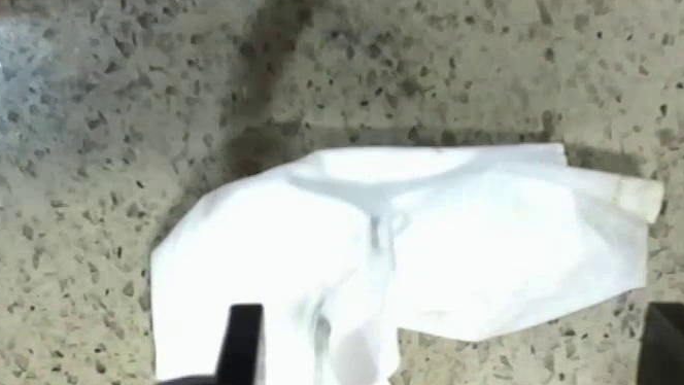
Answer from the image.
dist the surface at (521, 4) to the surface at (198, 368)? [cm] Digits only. 15.1
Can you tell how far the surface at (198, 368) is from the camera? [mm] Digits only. 232
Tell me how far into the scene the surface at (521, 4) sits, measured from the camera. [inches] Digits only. 9.5
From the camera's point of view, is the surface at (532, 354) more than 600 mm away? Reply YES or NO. NO
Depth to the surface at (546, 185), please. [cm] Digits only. 22.9
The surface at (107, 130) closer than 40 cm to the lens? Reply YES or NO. YES
